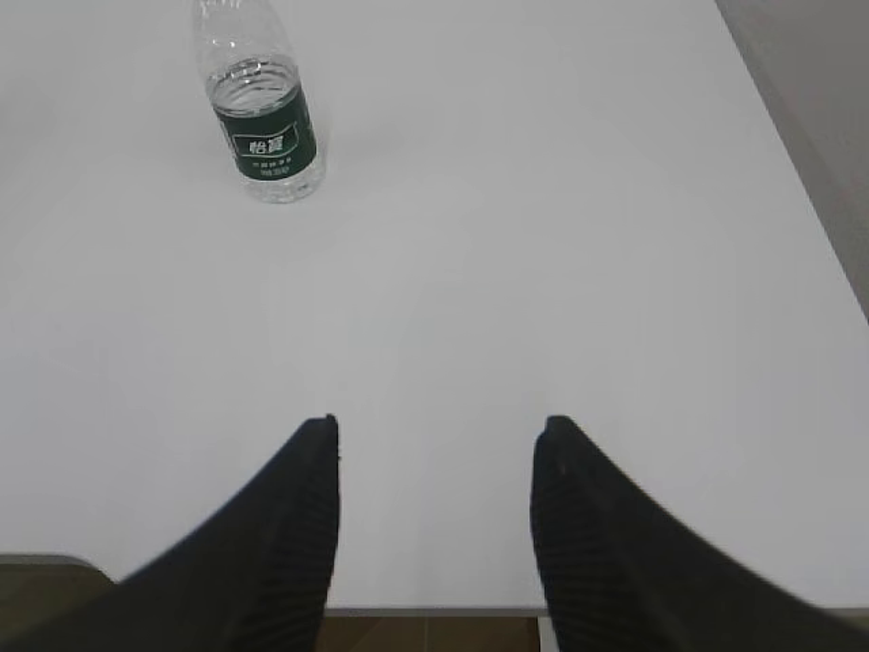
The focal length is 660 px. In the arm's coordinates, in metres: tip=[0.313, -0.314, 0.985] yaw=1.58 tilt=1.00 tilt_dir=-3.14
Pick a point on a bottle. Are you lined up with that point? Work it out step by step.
Bottle: at (261, 114)
Spot straight below the gripper: (418, 621)
Offset right in the picture ≈ -0.097 m
Offset up in the picture ≈ 0.281 m
Picture right, in the arm's axes = (cos(yaw), sin(yaw)) = (cos(1.58), sin(1.58)) = (-0.009, 1.000)
Picture up, in the arm's axes = (-sin(yaw), cos(yaw)) = (-1.000, -0.009)
Move = offset right * picture right + offset up * picture up = -0.097 * (-0.009, 1.000) + 0.281 * (-1.000, -0.009) = (-0.280, -0.100) m
New position = tip + move = (0.313, -0.314) + (-0.280, -0.100) = (0.033, -0.414) m
Length of the move = sqrt((-0.280)^2 + (-0.100)^2) = 0.297 m
Lined up (within 0.02 m)? 0.297 >= 0.02, so no
